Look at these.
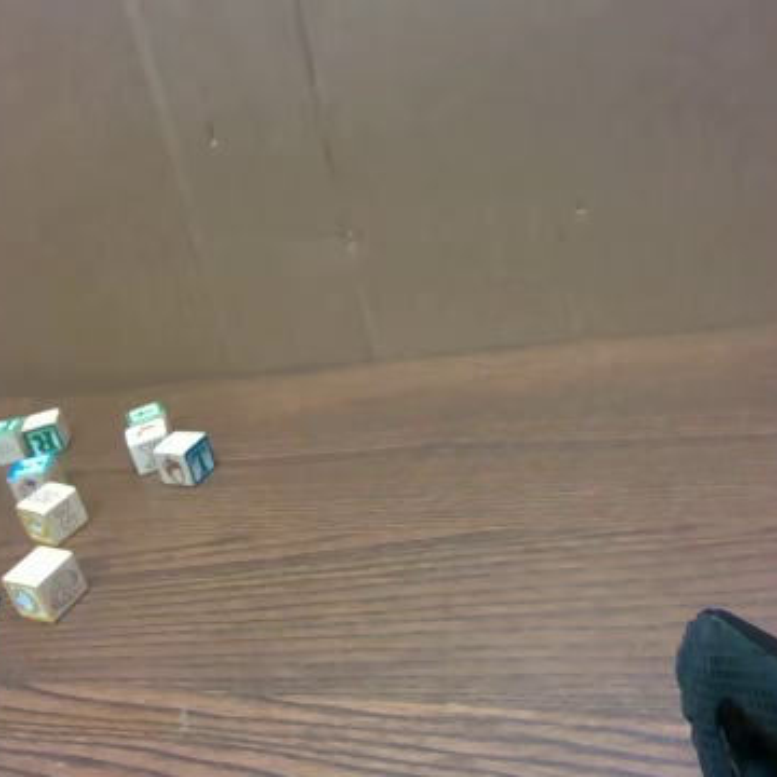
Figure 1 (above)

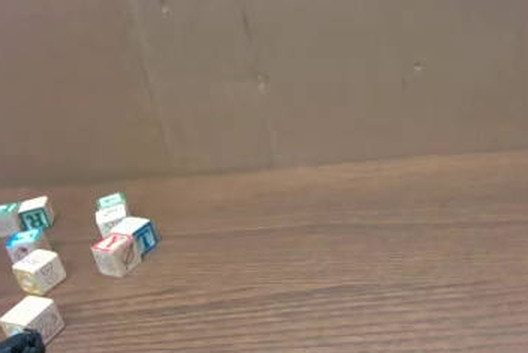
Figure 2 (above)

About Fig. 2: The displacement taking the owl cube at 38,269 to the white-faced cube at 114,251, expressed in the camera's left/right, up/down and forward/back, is 7.0 cm right, 1.6 cm up and 0.7 cm forward.
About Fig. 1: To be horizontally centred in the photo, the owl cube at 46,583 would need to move right.
